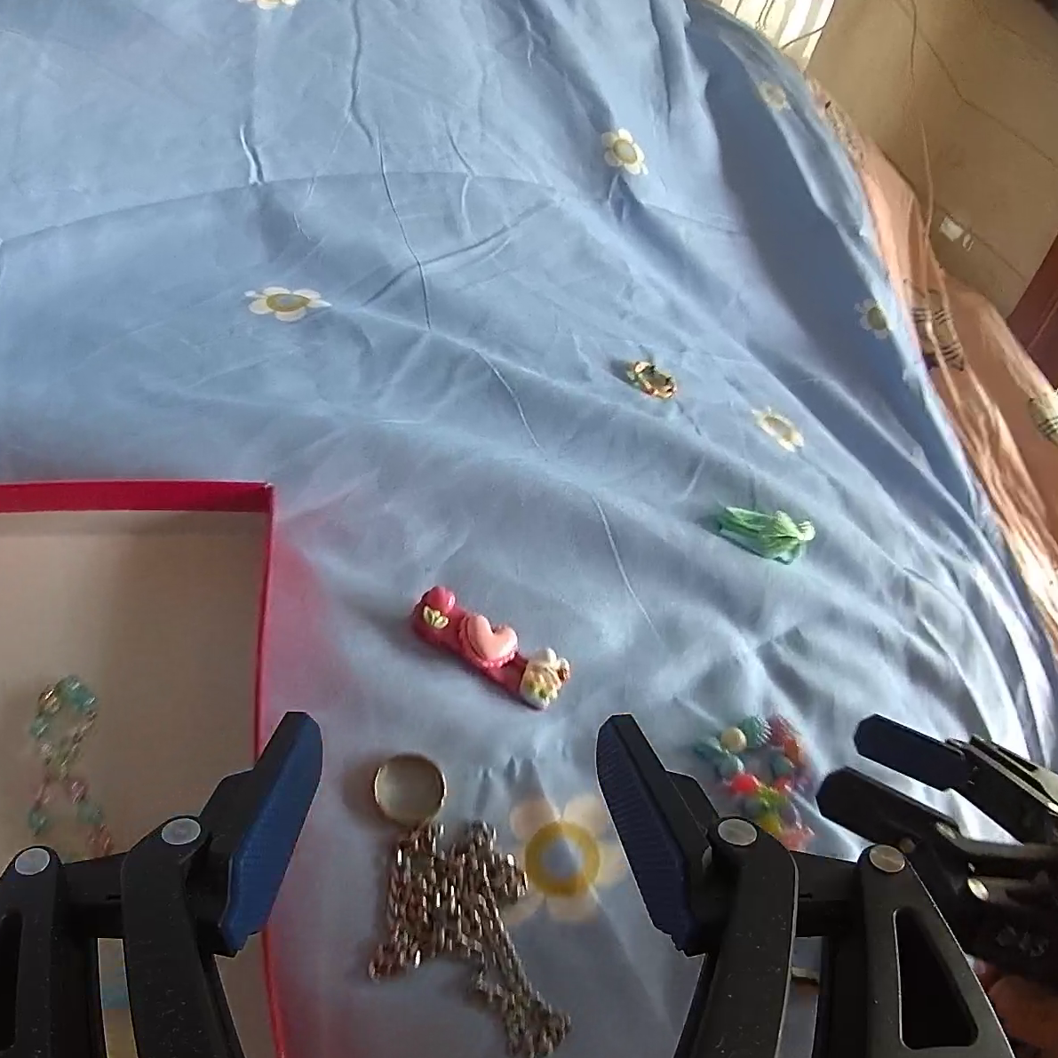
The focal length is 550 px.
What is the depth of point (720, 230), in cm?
41.5
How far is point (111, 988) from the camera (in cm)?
10.0
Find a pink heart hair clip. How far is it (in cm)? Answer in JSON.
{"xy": [481, 643], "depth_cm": 18.5}
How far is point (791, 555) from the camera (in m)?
0.237
